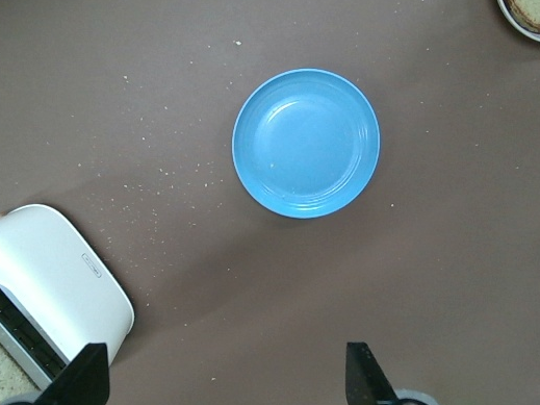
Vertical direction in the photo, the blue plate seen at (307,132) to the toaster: down.
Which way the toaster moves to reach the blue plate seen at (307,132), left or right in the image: right.
